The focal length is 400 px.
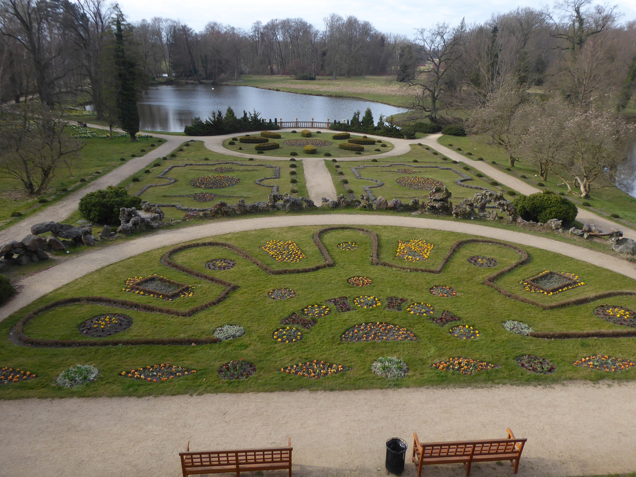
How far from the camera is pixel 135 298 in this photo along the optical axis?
1662cm

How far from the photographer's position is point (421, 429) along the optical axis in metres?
10.5

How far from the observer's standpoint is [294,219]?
26.1 metres

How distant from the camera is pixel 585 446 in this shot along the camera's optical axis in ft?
32.9

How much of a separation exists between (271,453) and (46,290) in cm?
1365

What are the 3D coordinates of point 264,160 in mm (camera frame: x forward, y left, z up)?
(42936, 5759, 8453)

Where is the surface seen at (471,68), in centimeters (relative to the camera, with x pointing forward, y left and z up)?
(7121, -2782, 3077)

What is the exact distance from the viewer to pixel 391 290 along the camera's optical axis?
56.7ft

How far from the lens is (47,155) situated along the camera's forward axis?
30585 millimetres

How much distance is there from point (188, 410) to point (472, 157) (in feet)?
147

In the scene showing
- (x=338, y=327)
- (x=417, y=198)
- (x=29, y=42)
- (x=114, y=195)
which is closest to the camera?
(x=338, y=327)

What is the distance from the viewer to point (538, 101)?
4939 centimetres

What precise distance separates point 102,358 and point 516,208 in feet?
83.5

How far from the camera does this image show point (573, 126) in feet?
102

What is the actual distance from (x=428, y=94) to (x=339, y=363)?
77.3 m

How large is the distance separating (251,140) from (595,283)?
138ft

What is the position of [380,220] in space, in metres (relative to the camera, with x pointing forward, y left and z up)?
(25.92, -4.14, 1.18)

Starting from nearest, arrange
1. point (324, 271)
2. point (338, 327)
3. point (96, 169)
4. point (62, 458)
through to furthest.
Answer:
point (62, 458) → point (338, 327) → point (324, 271) → point (96, 169)

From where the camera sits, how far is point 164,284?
702 inches

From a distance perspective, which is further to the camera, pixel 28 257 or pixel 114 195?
pixel 114 195

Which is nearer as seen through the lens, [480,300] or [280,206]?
[480,300]

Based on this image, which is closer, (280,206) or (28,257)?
(28,257)

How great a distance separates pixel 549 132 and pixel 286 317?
30467mm
